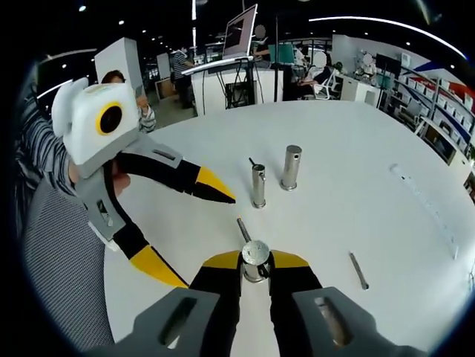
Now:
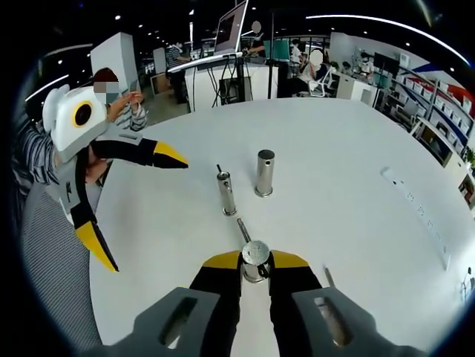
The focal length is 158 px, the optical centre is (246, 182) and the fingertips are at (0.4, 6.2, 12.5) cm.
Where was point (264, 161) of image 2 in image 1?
[293, 155]
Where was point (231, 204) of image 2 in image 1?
[262, 197]
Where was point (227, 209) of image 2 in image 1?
[256, 201]
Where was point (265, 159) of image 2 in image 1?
[293, 153]
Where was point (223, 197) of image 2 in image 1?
[255, 189]
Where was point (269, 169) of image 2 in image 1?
[296, 164]
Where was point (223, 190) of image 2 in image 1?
[257, 181]
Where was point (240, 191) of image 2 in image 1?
[268, 184]
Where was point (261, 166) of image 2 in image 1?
[288, 160]
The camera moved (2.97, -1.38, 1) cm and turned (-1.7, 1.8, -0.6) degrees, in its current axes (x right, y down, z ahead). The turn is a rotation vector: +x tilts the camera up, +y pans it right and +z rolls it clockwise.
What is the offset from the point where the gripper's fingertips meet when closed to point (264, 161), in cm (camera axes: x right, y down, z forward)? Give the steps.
Same point in image 1: (293, 155)
Lens distortion: small
With the camera's turn undone = (293, 155) rotated by (1.7, -1.8, 0.6) degrees = (288, 151)
Parallax in x = 288 − 264 = 24 px
Pixels from centre = 288 − 246 = 42 px
Depth = (focal length × move right − pixels from centre × move ahead) / parallax = (158 × 2.97 − 42 × 1) / 24 = (469.26 − 42) / 24 = 427.26 / 24 = 17.8 cm
Right of the camera = (x − centre x) × depth / focal length = (264 − 246) × 17.8 / 158 = 2.0 cm
Down from the camera = (y − centre y) × depth / focal length = (161 − 182) × 17.8 / 158 = -2.4 cm
Offset = (right, down, depth) − fingertips = (2.0, -2.4, 17.8) − (0.4, 6.2, 12.5) = (1.6, -8.6, 5.3) cm
Between the fingers? no
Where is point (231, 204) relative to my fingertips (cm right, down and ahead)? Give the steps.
Same point in image 1: (262, 197)
Lens distortion: small
With the camera's turn undone = (262, 197) rotated by (1.7, -1.8, 0.6) degrees = (257, 192)
Parallax in x = 257 − 231 = 26 px
Pixels from centre = 257 − 246 = 11 px
Depth = (focal length × move right − pixels from centre × move ahead) / parallax = (158 × 2.97 − 11 × 1) / 26 = (469.26 − 11) / 26 = 458.26 / 26 = 17.6 cm
Right of the camera = (x − centre x) × depth / focal length = (231 − 246) × 17.6 / 158 = -1.7 cm
Down from the camera = (y − centre y) × depth / focal length = (204 − 182) × 17.6 / 158 = 2.5 cm
Offset = (right, down, depth) − fingertips = (-1.7, 2.5, 17.6) − (0.4, 6.2, 12.5) = (-2.1, -3.7, 5.1) cm
Between the fingers? no
